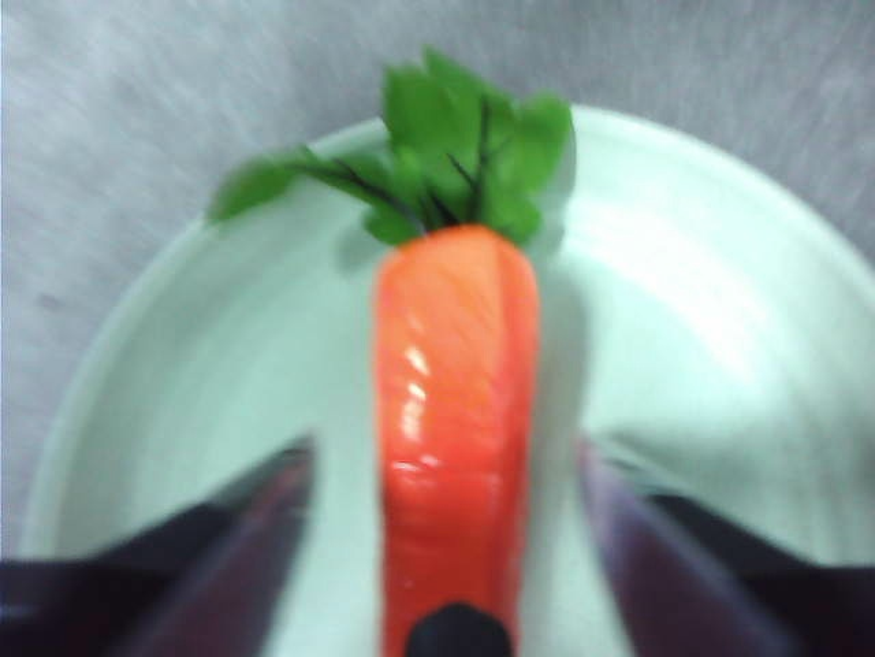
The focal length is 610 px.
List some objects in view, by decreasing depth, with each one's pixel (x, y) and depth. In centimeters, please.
light green plate: [710, 331]; 14.8 cm
orange toy carrot: [457, 301]; 12.6 cm

